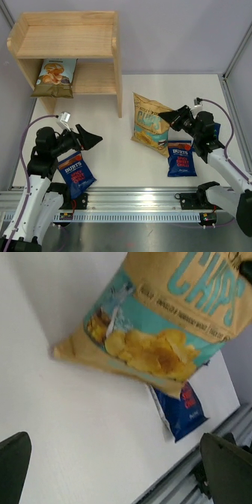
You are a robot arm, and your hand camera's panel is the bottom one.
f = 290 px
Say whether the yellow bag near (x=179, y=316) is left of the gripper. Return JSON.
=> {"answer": false}
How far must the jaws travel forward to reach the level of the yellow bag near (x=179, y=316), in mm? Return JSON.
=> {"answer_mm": 197}
